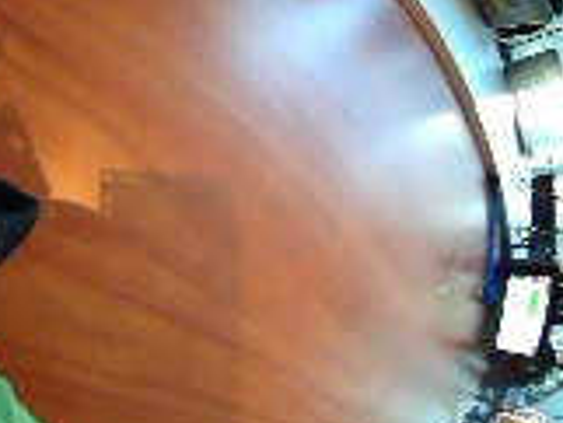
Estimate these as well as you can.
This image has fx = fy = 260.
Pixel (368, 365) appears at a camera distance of 15.5 cm.
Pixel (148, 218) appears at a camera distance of 8.2 cm.
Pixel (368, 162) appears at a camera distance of 14.5 cm.
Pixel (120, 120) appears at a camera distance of 7.6 cm.
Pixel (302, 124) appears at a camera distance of 11.9 cm.
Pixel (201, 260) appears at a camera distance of 9.3 cm.
